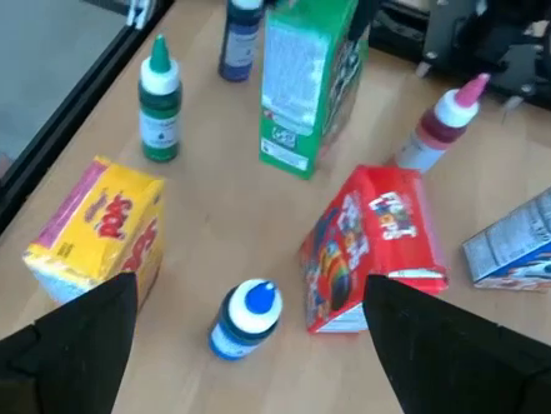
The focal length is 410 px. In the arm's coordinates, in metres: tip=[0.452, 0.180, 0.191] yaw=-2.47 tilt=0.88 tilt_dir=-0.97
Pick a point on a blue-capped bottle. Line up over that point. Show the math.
Blue-capped bottle: pixel (248, 318)
Where the gripper would land: (205, 391)
Gap right in the picture ≈ 0.016 m
Gap up in the picture ≈ 0.025 m
Picture right, in the arm's axes = (cos(yaw), sin(yaw)) = (cos(-2.47), sin(-2.47)) = (-0.783, -0.622)
Picture up, in the arm's axes = (-sin(yaw), cos(yaw)) = (0.622, -0.783)
Move = gap right · picture right + gap up · picture up = 0.016 · (-0.783, -0.622) + 0.025 · (0.622, -0.783) = (0.003, -0.030) m
Target = tip + move = (0.452, 0.180) + (0.003, -0.030) = (0.455, 0.150) m
Length of the move = √(0.003² + (-0.030)²) = 0.030 m
Lined up before moving (within 0.02 m)? 0.030 ≥ 0.02, so no
